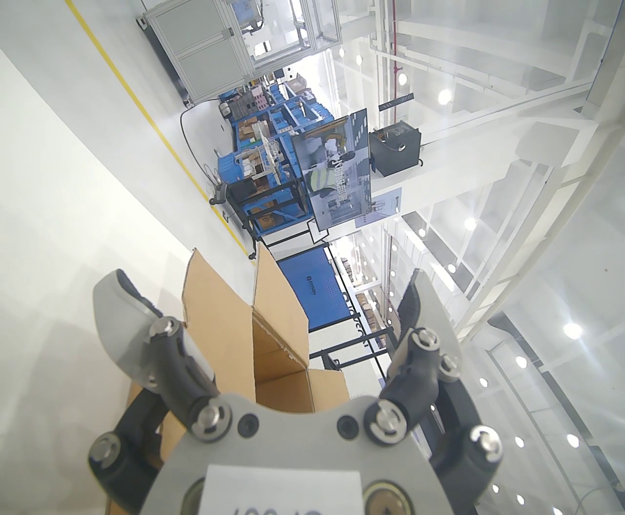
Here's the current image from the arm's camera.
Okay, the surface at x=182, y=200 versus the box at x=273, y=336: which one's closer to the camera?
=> the box at x=273, y=336
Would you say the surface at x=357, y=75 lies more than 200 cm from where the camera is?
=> yep
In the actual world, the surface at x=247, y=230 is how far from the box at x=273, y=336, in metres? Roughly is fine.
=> 3.24 m
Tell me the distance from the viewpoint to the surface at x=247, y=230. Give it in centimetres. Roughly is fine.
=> 348 cm
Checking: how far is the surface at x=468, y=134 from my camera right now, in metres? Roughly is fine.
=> 3.45 m
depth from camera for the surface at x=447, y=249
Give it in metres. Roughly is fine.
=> 5.11 m
